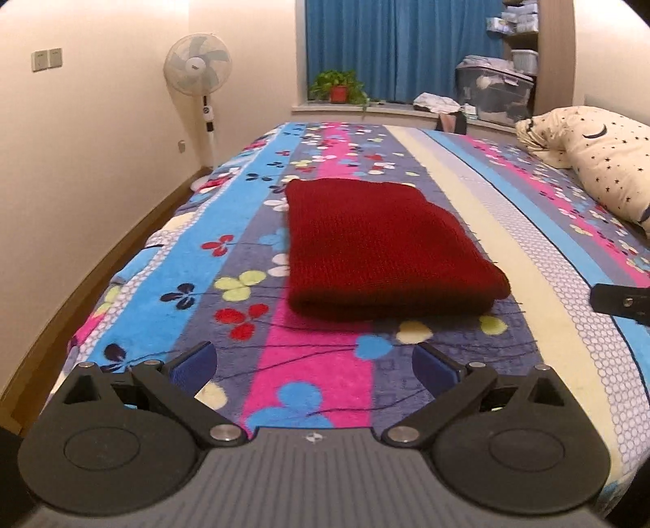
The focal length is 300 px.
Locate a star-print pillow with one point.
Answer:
[601,163]

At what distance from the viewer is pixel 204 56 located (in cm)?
144.7

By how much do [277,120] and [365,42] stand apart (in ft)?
3.844

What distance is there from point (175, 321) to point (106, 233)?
1.267 m

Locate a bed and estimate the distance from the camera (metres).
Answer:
(325,390), 0.268 metres

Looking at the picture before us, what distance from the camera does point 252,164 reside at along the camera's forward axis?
85.2cm

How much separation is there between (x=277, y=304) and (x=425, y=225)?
211 millimetres

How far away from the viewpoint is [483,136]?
1.877 m

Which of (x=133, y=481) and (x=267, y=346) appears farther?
(x=267, y=346)

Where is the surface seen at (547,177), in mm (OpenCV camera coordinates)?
(982, -402, 967)

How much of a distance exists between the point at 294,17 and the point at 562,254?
6.957ft

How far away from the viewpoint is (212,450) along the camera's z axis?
53 mm

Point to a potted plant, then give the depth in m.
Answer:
[338, 87], 1.994 m

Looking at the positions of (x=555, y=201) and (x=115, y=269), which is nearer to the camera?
(x=555, y=201)

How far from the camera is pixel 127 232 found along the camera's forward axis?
55.34 inches

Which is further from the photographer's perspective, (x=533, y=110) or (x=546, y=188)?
(x=533, y=110)

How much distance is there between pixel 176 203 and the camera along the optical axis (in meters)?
1.867

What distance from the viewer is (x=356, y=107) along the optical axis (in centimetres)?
193.8

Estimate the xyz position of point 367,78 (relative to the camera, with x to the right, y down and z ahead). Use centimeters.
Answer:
(45.4, -172.2, 227.5)

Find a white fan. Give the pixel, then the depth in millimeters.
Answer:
(198, 67), 1467 millimeters

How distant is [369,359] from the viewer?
0.977ft
